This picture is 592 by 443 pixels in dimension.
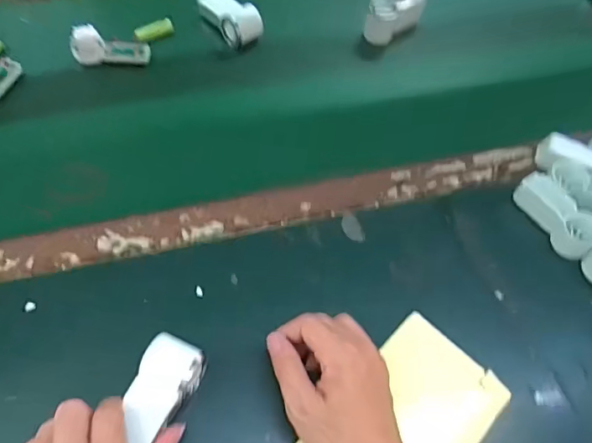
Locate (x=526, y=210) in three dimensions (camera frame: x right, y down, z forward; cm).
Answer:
(24.5, -1.1, 52.8)

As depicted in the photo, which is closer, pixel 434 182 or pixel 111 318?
pixel 111 318

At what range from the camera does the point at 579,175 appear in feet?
1.775

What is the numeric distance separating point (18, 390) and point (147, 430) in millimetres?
126

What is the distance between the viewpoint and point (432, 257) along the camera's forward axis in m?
0.496

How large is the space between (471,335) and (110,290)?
13.36 inches

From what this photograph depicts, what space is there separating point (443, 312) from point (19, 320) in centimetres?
38.5

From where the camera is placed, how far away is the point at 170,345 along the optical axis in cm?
39.4

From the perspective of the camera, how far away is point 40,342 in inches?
16.79

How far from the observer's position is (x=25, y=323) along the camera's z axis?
433mm

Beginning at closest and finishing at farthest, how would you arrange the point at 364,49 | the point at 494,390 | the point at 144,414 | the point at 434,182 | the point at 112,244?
the point at 144,414 < the point at 494,390 < the point at 112,244 < the point at 434,182 < the point at 364,49

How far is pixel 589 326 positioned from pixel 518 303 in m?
0.068

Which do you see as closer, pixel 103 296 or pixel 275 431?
pixel 275 431

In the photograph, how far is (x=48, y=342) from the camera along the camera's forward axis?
42.7 cm

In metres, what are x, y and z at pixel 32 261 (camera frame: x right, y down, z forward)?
(-0.249, 0.038, 0.464)

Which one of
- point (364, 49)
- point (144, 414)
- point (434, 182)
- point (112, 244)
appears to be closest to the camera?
point (144, 414)

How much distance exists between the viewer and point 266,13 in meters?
0.701

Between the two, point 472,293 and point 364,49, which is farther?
point 364,49

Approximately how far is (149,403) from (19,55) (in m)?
0.480

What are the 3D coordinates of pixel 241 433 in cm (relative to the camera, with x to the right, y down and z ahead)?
(-4.4, 17.3, 40.0)

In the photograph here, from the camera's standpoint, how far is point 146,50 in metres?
0.633

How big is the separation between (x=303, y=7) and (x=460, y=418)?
57.9cm

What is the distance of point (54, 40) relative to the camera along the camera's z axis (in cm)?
63.5
